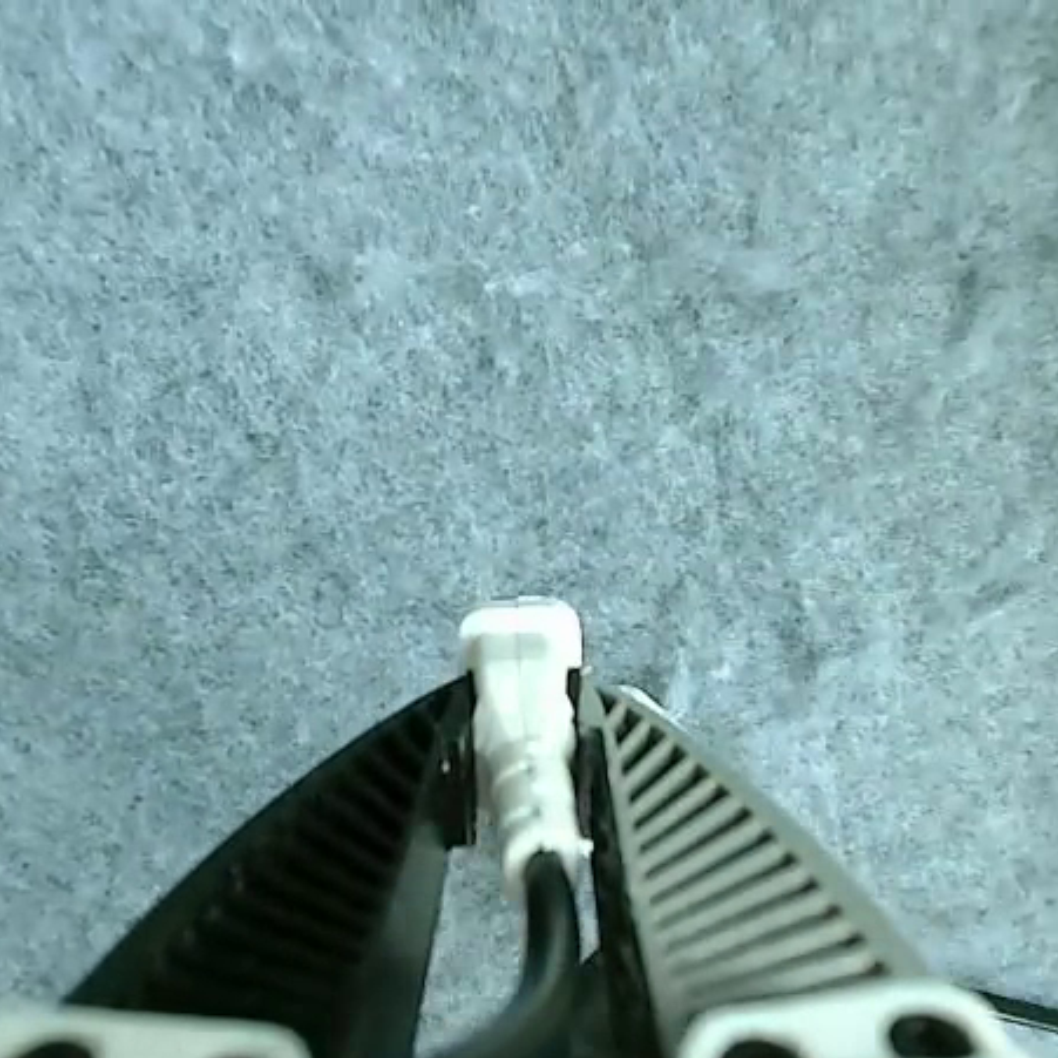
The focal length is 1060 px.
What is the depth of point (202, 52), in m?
0.16
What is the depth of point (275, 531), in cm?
18.8
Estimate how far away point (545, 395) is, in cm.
18.2
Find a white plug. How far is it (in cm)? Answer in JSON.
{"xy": [521, 754], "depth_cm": 12.5}
